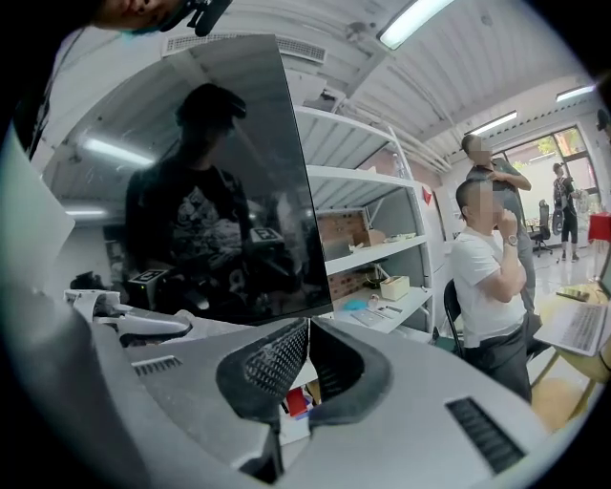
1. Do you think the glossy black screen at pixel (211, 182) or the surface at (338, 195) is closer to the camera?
The nearer one is the glossy black screen at pixel (211, 182).
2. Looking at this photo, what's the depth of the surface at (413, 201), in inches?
It's about 42.3in away.
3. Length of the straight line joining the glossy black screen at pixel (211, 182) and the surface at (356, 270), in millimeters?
Straight line: 1559mm.
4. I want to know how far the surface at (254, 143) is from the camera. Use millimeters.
I'd say 168mm.
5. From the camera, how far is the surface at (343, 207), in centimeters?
That's 150.3cm.
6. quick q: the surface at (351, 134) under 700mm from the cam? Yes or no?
No
